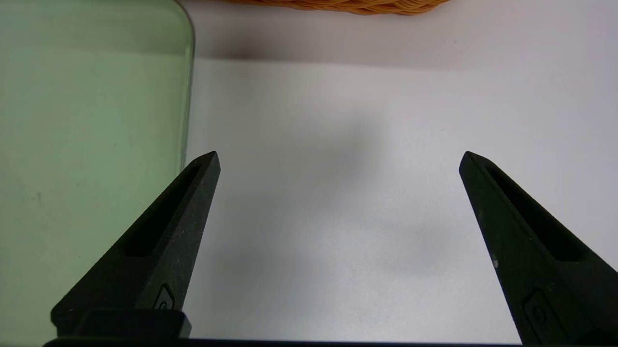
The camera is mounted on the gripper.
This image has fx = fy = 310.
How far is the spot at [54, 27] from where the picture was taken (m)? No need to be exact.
0.24 m
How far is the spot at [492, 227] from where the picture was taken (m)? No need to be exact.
0.09 m
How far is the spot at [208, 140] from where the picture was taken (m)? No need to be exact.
0.23 m
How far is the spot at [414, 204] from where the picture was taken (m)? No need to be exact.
0.23 m
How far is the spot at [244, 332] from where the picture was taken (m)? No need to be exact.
0.22 m
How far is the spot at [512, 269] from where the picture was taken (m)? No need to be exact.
0.08 m
